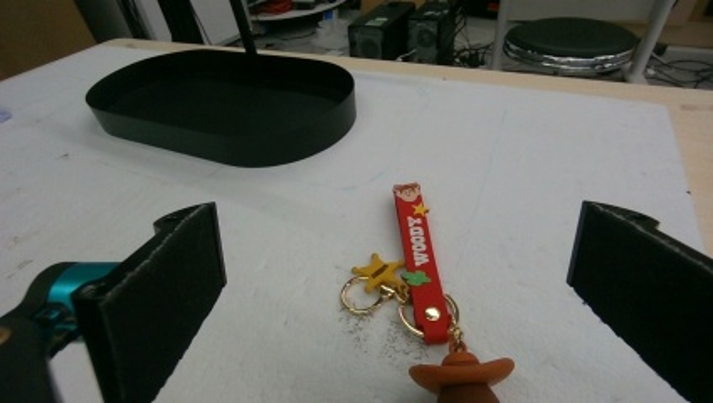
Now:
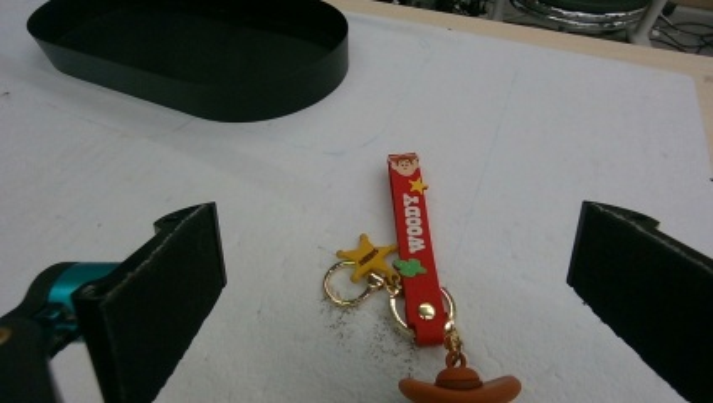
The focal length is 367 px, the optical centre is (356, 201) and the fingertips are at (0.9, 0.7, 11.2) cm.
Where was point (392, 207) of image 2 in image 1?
[399, 229]
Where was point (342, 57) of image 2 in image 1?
[350, 108]
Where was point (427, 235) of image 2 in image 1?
[431, 251]
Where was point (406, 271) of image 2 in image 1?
[412, 281]
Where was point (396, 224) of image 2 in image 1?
[402, 242]
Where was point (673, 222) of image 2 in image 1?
[663, 228]
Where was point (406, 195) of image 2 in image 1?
[410, 217]
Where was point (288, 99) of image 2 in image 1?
[304, 145]
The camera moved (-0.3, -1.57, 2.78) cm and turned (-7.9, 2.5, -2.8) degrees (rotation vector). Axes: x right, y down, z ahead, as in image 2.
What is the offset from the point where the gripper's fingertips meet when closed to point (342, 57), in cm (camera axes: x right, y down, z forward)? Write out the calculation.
Match in image 1: (350, 108)
Lens distortion: small
With the camera's turn undone = (350, 108) rotated by (7.9, -2.5, 2.8) degrees = (339, 51)
Disparity in y = 51 − 57 = -6 px, too small to triangulate
Estimated depth ≈ 27.5 cm
Right of the camera = (x − centre x) × depth ÷ focal length = (342 − 356) × 27.5 ÷ 367 = -1.0 cm
Down from the camera = (y − centre y) × depth ÷ focal length = (57 − 201) × 27.5 ÷ 367 = -10.8 cm
From the fingertips = (right, down, depth) − fingertips = (-1.0, -10.8, 27.5) − (0.9, 0.7, 11.2) = (-1.9, -11.5, 16.3) cm
Between the fingers? no
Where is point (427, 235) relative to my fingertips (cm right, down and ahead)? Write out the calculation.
Match in image 1: (431, 251)
Lens distortion: small
With the camera's turn undone = (431, 251) rotated by (7.9, -2.5, 2.8) degrees = (413, 203)
Disparity in y = 203 − 235 = -32 px
Pixels from centre = 203 − 201 = 2 px
Depth = (focal length × move down − pixels from centre × move ahead) ÷ disparity = (367 × (-1.57) − 2 × 2.78) ÷ (-32) = (-576.19 − 5.56) ÷ (-32) = -581.75 ÷ (-32) = 18.2 cm
Right of the camera = (x − centre x) × depth ÷ focal length = (427 − 356) × 18.2 ÷ 367 = 3.5 cm
Down from the camera = (y − centre y) × depth ÷ focal length = (235 − 201) × 18.2 ÷ 367 = 1.7 cm
From the fingertips = (right, down, depth) − fingertips = (3.5, 1.7, 18.2) − (0.9, 0.7, 11.2) = (2.6, 1.0, 7.0) cm
Between the fingers? no
